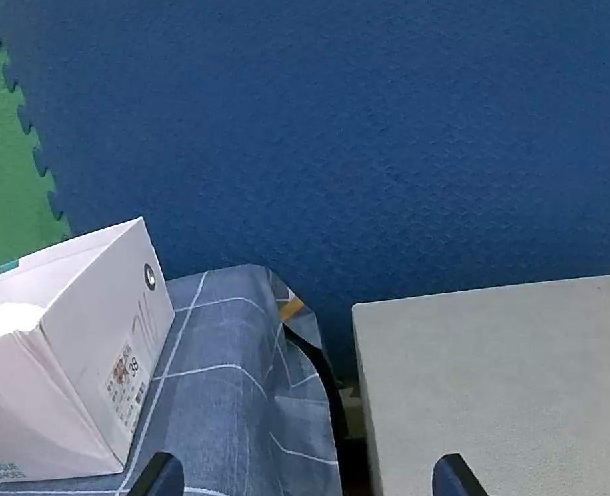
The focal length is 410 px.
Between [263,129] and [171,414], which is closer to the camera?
[171,414]

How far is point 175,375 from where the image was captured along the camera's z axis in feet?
1.008

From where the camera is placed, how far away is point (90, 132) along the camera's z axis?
0.498 metres

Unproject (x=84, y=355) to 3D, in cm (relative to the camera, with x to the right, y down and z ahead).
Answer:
(-13.3, 5.8, 21.4)

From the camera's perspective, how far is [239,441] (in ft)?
0.768

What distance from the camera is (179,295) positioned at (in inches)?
18.37

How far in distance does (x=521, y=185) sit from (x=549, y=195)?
4.9cm

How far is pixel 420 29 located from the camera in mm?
443

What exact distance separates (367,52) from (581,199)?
14.21 inches

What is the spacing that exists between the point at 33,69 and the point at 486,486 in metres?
0.691

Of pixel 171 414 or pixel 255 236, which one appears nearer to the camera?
pixel 171 414

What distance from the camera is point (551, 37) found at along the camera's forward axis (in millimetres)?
428

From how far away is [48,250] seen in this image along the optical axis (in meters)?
0.379

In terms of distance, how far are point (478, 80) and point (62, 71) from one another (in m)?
0.541

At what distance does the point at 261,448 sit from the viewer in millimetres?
247

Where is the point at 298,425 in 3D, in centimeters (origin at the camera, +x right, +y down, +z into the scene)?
(-0.7, 17.3, 37.5)

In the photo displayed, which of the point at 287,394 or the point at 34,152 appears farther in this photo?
the point at 34,152

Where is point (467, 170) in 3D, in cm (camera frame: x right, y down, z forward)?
(20.9, -11.0, 50.4)

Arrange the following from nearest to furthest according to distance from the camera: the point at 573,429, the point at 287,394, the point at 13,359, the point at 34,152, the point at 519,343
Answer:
the point at 13,359, the point at 573,429, the point at 519,343, the point at 287,394, the point at 34,152

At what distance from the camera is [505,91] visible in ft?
1.519

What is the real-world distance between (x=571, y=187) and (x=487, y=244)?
0.160 m

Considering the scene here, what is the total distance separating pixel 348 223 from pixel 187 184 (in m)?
0.218

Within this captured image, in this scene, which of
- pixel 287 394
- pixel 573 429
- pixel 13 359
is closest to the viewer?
pixel 13 359
